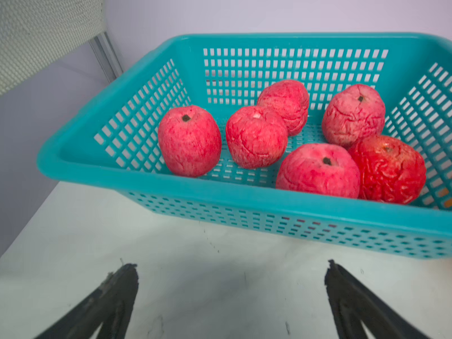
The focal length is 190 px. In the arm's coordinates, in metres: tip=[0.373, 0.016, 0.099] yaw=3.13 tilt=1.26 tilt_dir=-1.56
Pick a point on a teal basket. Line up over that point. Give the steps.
Teal basket: pixel (445, 93)
Spot straight below the gripper: (241, 312)
Gap right in the image ≈ 0.214 m
Gap up in the image ≈ 0.153 m
Image right, in the arm's axes = (cos(yaw), sin(yaw)) = (cos(3.13), sin(3.13)) = (-1.000, 0.012)
Image up, in the arm's axes = (-sin(yaw), cos(yaw)) = (-0.012, -1.000)
Move = gap right × image right + gap up × image up = 0.214 × (-1.000, 0.012) + 0.153 × (-0.012, -1.000) = (-0.216, -0.150) m
Goal = tip + move = (0.373, 0.016) + (-0.216, -0.150) = (0.157, -0.134) m
Length of the move = √((-0.216)² + (-0.150)²) = 0.263 m
Lined up already (within 0.02 m)? 0.263 ≥ 0.02, so no
